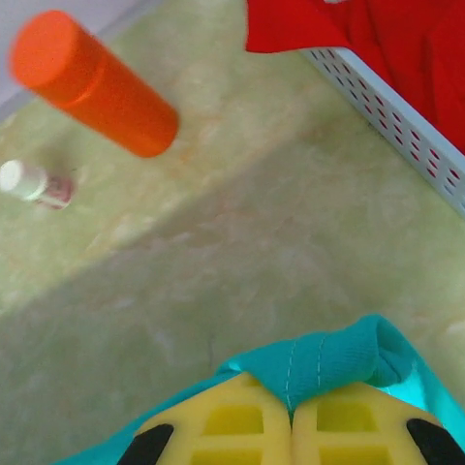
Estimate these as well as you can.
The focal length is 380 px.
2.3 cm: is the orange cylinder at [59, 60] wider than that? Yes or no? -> Yes
